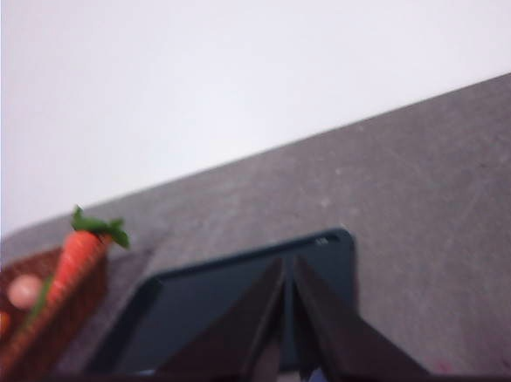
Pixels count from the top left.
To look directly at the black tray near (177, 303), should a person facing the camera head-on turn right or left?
Right.

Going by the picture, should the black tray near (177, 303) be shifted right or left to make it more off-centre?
Left.

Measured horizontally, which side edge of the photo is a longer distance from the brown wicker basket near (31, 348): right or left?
Right.

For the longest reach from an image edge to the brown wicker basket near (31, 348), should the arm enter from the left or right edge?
Right.

